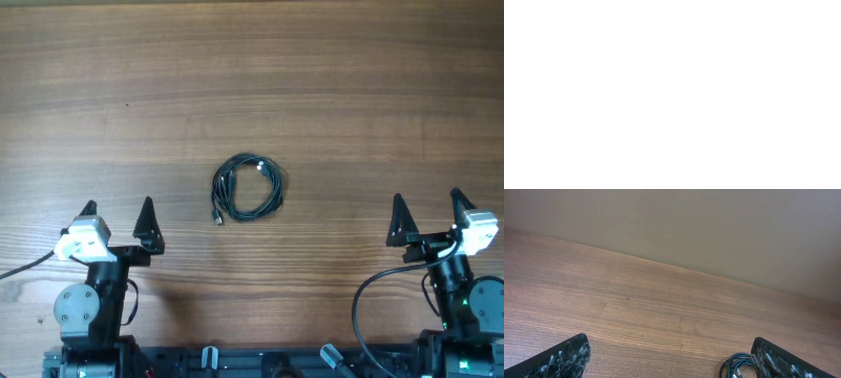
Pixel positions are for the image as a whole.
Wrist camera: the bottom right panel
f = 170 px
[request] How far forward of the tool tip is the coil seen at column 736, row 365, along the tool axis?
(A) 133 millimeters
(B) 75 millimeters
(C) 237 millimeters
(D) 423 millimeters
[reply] (A)
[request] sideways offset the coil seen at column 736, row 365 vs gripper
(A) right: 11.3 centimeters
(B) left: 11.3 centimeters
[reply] (A)
